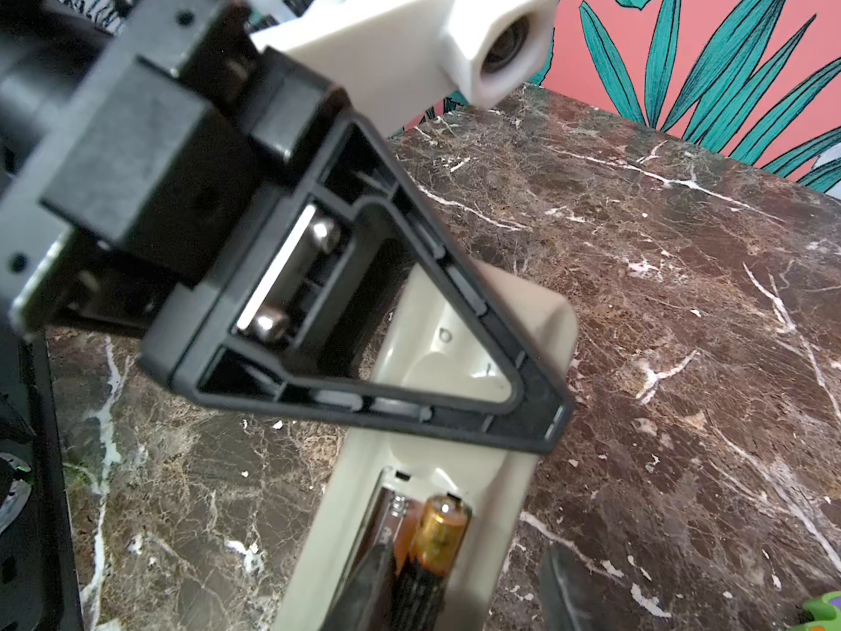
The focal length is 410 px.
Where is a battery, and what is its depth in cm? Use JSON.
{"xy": [434, 542], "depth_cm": 9.2}
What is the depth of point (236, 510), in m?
0.261
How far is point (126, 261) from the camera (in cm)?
7.6
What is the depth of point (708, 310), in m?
0.347
